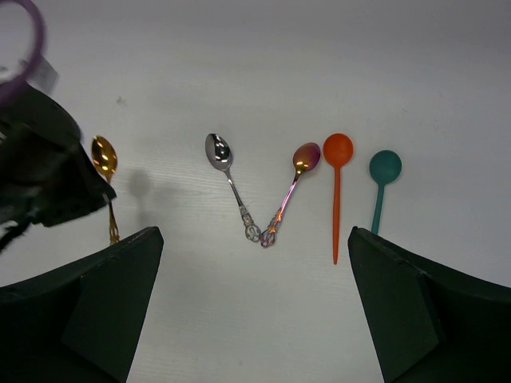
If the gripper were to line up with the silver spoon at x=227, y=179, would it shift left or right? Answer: The answer is left.
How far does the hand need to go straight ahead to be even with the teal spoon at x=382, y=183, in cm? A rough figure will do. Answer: 20 centimetres ahead.
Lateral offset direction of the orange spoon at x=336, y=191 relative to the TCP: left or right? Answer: The orange spoon at x=336, y=191? right.
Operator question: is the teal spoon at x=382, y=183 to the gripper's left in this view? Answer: No.
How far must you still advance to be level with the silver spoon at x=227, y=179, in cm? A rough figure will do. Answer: About 22 centimetres.
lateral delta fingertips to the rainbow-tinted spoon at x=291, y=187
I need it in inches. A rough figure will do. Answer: Roughly 2 inches to the right for the rainbow-tinted spoon at x=291, y=187.
